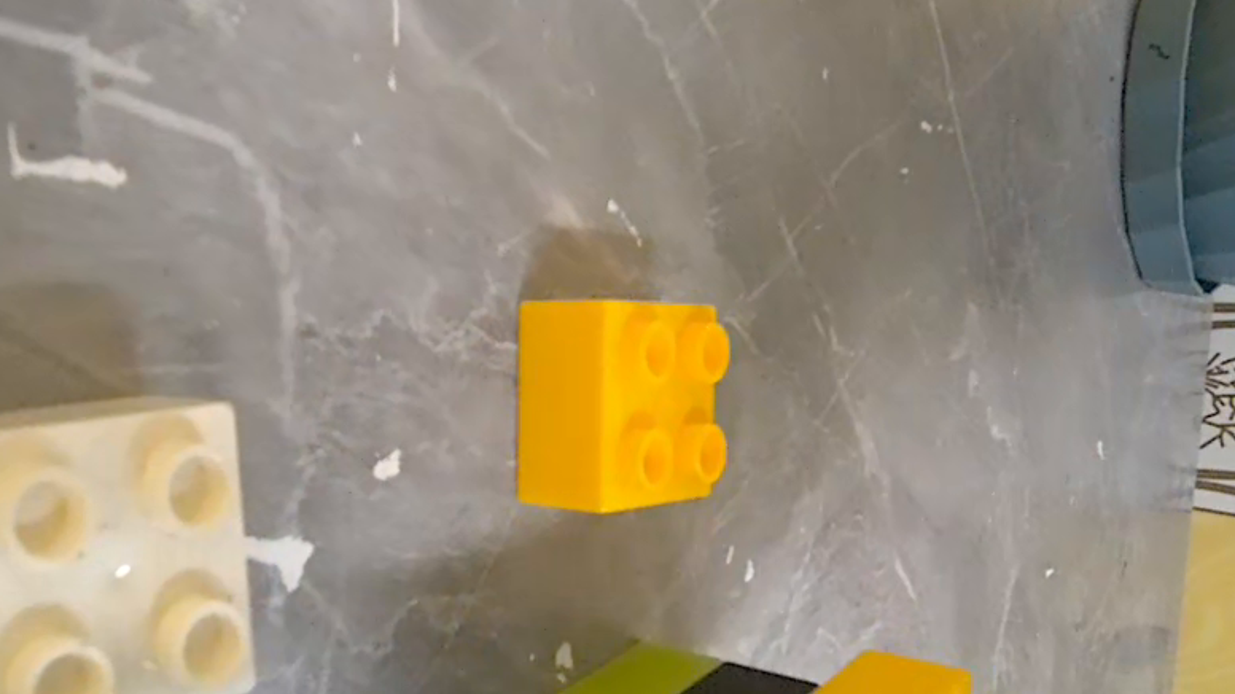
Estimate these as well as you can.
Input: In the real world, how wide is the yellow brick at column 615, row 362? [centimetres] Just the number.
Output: 3.4
